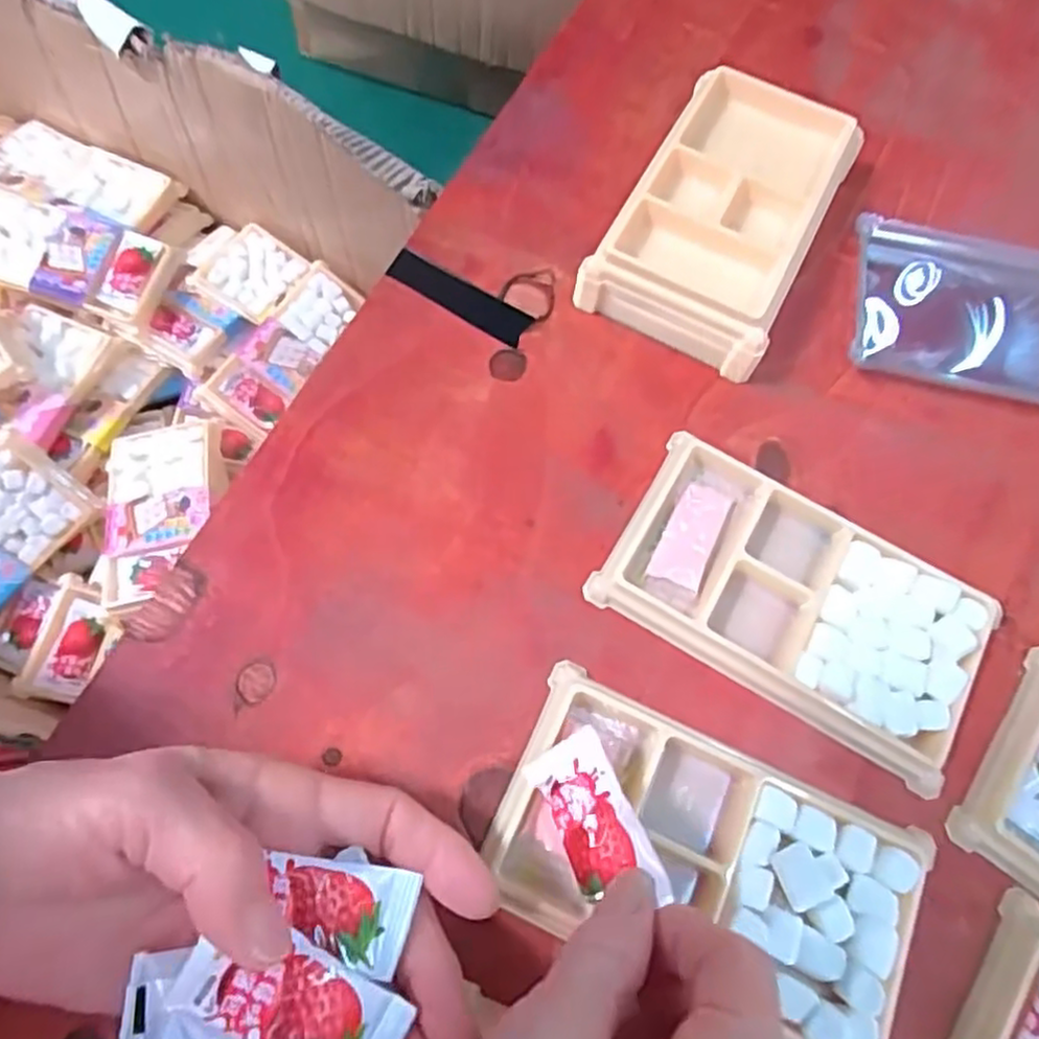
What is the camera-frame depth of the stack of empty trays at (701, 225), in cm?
31.7
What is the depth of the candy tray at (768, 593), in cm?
26.2
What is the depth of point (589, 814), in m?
0.21
